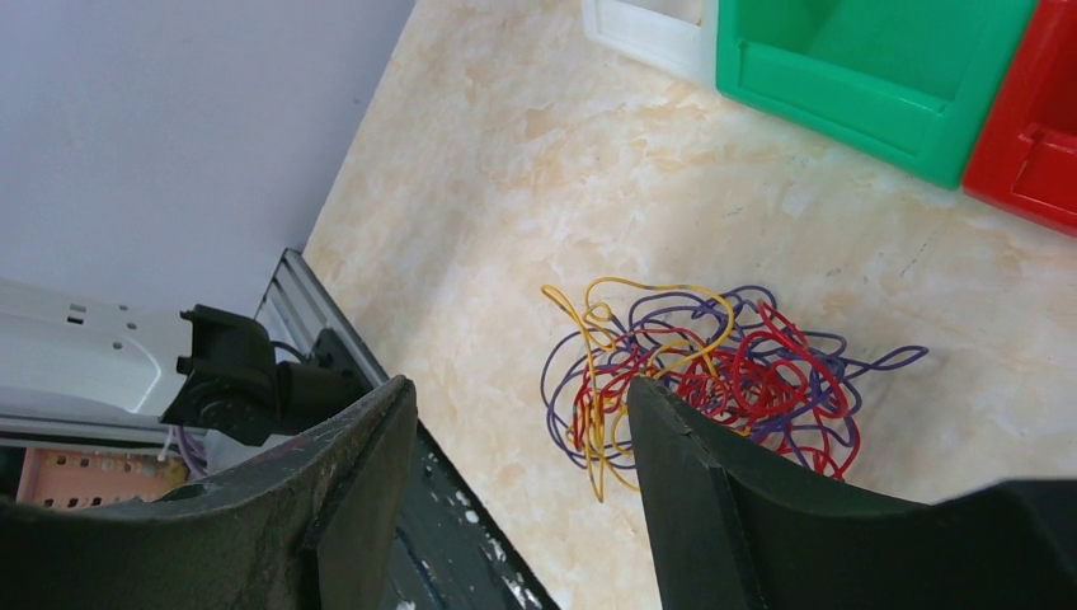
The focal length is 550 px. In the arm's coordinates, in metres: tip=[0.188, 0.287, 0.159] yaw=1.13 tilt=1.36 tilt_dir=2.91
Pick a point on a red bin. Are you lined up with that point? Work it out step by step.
Red bin: at (1023, 165)
Going straight down, the gripper lands at: (750, 450)
Gap right in the image ≈ 0.119 m
Gap up in the image ≈ 0.068 m
Image right, in the arm's axes = (cos(yaw), sin(yaw)) = (cos(1.13), sin(1.13)) = (0.427, 0.904)
Image up, in the arm's axes = (-sin(yaw), cos(yaw)) = (-0.904, 0.427)
Move = gap right × image right + gap up × image up = 0.119 × (0.427, 0.904) + 0.068 × (-0.904, 0.427) = (-0.011, 0.137) m
Goal = tip + move = (0.188, 0.287) + (-0.011, 0.137) = (0.177, 0.424) m
Distance to move = √((-0.011)² + 0.137²) = 0.137 m
Lined up (within 0.02 m)? 0.137 ≥ 0.02, so no
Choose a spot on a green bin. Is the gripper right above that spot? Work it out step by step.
Green bin: at (817, 43)
Going straight down, the gripper lands at: (750, 450)
Gap right in the image ≈ 0.070 m
Gap up in the image ≈ 0.187 m
Image right, in the arm's axes = (cos(yaw), sin(yaw)) = (cos(1.13), sin(1.13)) = (0.427, 0.904)
Image up, in the arm's axes = (-sin(yaw), cos(yaw)) = (-0.904, 0.427)
Move = gap right × image right + gap up × image up = 0.070 × (0.427, 0.904) + 0.187 × (-0.904, 0.427) = (-0.139, 0.143) m
Goal = tip + move = (0.188, 0.287) + (-0.139, 0.143) = (0.049, 0.430) m
Distance to move = √((-0.139)² + 0.143²) = 0.199 m
Lined up (within 0.02 m)? 0.199 ≥ 0.02, so no
